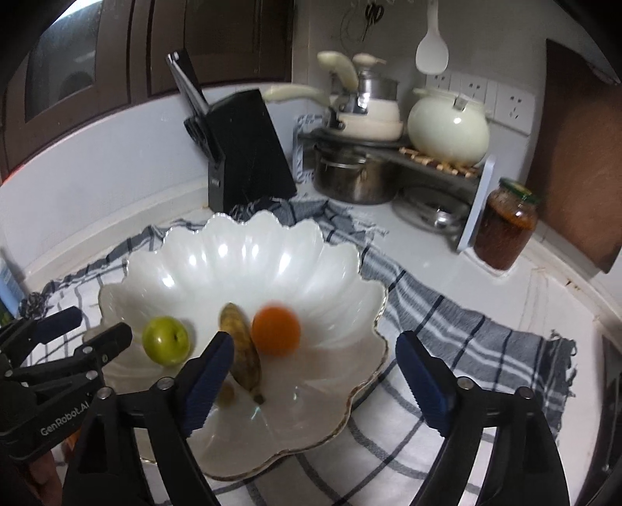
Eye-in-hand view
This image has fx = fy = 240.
Estimate the camera's range to the spot at pixel (461, 294). In centimetres, please. Return JSON. Answer: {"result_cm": 29.7}
Estimate the camera's range to the spot at pixel (216, 264). In centimetres, please. Return JSON. Answer: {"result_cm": 28.6}
Estimate the camera's range to the spot at pixel (331, 286). In centimetres, please. Return JSON. Answer: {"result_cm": 25.4}
Estimate the camera's range to the spot at pixel (505, 250). In centimetres, please. Return JSON. Answer: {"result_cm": 30.4}
Estimate the camera's range to the spot at pixel (516, 206). In centimetres, please. Return JSON. Answer: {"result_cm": 26.5}
Estimate the camera's range to the spot at pixel (339, 144). In centimetres, please. Return JSON. Answer: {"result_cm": 42.1}
